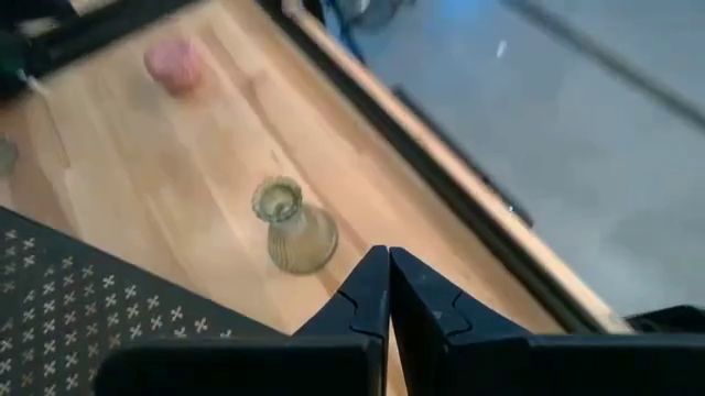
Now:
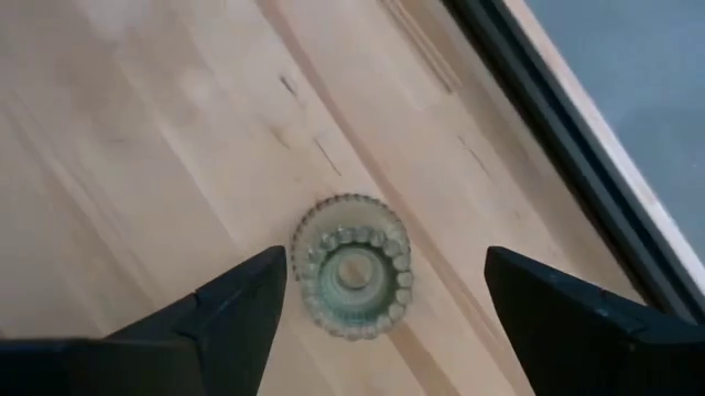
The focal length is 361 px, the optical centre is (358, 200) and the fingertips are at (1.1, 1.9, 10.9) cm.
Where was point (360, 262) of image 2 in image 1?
[282, 196]
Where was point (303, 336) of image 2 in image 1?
[263, 271]
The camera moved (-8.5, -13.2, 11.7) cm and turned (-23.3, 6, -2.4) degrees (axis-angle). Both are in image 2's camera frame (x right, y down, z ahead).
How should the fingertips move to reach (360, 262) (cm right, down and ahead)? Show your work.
Match in image 1: (282, 196)
Lens distortion: small
Corrected for the turn = (282, 196) rotated by (23.3, -6, 2.4) degrees = (235, 32)
Parallax in y = 32 − 262 = -230 px
Pixels from centre = 32 − 200 = -168 px
Depth = (focal length × move down − pixels from centre × move ahead) ÷ parallax = (361 × (-13.2) − (-168) × 11.7) ÷ (-230) = (-4765.2 − (-1965.6)) ÷ (-230) = -2799.6 ÷ (-230) = 12.2 cm
Right of the camera = (x − centre x) × depth ÷ focal length = (360 − 358) × 12.2 ÷ 361 = 0.1 cm
Down from the camera = (y − centre y) × depth ÷ focal length = (262 − 200) × 12.2 ÷ 361 = 2.1 cm
Offset = (right, down, depth) − fingertips = (0.1, 2.1, 12.2) − (1.1, 1.9, 10.9) = (-1.0, 0.2, 1.3) cm
Would closing now pinch that exact spot? maybe
